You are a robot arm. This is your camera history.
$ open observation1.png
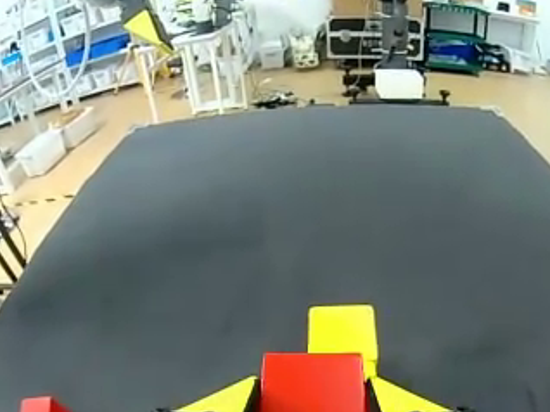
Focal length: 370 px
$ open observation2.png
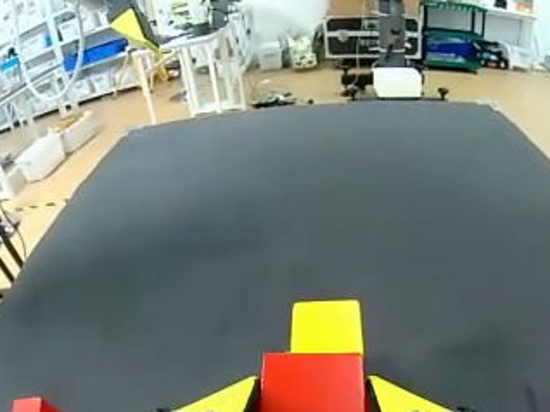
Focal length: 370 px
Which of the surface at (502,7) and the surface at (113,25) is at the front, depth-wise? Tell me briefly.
That would be the surface at (113,25).
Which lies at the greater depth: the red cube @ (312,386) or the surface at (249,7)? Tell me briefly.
The surface at (249,7) is more distant.
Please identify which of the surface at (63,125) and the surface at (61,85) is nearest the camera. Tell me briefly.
The surface at (63,125), by the look of it.
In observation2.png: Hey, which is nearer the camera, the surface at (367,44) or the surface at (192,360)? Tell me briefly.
The surface at (192,360), by the look of it.
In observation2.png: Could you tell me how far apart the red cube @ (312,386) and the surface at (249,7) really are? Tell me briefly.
I get 424.2 cm.
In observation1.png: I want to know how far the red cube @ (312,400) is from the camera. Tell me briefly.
8.8 cm.
